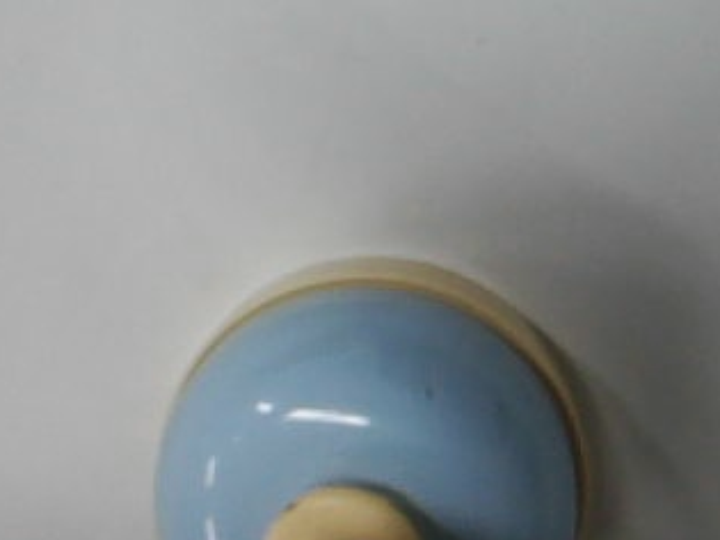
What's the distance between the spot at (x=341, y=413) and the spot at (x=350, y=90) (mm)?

54

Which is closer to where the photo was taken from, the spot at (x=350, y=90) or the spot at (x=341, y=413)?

spot at (x=341, y=413)

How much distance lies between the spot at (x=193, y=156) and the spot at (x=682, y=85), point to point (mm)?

73

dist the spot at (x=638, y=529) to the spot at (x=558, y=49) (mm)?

75

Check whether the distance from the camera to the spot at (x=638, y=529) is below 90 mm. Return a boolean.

False

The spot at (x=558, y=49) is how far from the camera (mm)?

167

